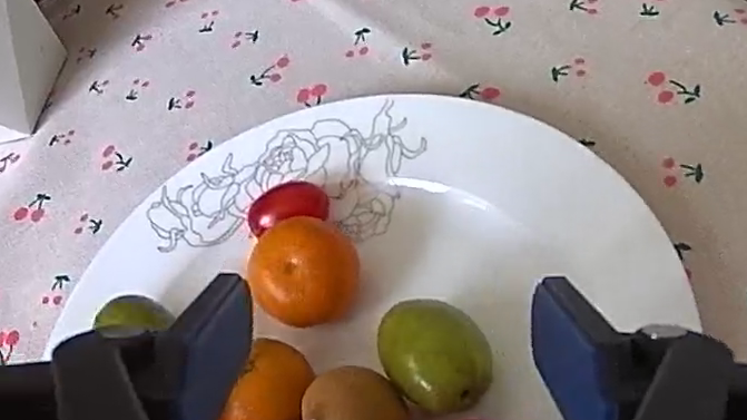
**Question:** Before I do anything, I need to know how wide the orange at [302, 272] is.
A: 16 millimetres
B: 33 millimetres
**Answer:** B

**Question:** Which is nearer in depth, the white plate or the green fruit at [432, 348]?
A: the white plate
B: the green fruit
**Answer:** B

